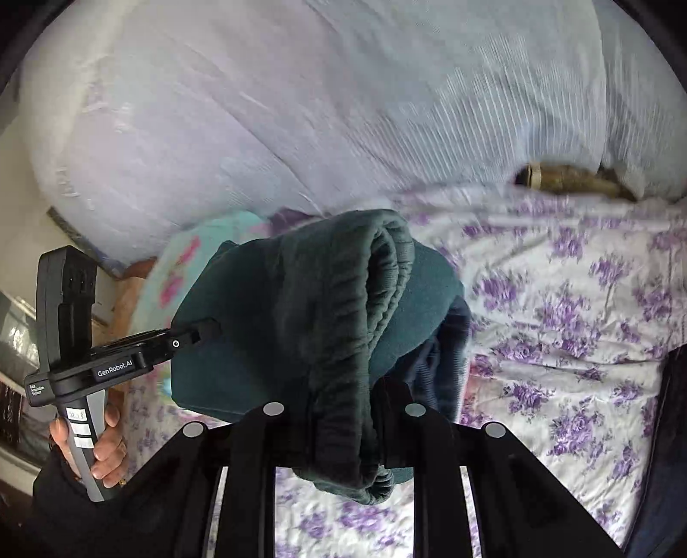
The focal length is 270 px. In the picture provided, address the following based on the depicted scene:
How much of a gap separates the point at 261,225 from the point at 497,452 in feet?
1.816

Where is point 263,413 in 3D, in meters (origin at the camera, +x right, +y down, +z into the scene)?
(-0.026, 0.043, 0.075)

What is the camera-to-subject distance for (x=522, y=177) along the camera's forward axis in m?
0.242

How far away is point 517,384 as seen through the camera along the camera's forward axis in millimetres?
266

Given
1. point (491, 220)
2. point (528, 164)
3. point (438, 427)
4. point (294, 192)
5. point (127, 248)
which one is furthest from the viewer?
point (127, 248)

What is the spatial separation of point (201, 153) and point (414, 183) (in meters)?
0.353

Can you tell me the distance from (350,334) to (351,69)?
27.4cm

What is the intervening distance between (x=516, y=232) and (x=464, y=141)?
13.4cm

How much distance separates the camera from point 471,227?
12.53 inches

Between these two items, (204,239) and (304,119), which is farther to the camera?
(204,239)

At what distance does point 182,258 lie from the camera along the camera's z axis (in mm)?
569

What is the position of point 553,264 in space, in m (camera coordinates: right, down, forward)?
(0.264, -0.022, 0.256)

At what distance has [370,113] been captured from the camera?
0.260 meters

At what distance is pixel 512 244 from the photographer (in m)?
0.283

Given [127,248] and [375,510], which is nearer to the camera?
[375,510]

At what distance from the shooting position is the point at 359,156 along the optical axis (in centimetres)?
32.8

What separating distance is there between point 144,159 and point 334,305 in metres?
0.553

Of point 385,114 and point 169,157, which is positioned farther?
point 169,157

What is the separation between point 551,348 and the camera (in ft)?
0.850

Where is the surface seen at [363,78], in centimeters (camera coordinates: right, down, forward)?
(2.1, -21.3, 22.1)

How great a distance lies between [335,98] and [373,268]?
0.263m

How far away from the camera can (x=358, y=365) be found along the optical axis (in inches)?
3.14

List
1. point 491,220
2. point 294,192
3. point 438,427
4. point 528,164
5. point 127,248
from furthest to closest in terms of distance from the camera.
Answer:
point 127,248
point 294,192
point 491,220
point 528,164
point 438,427
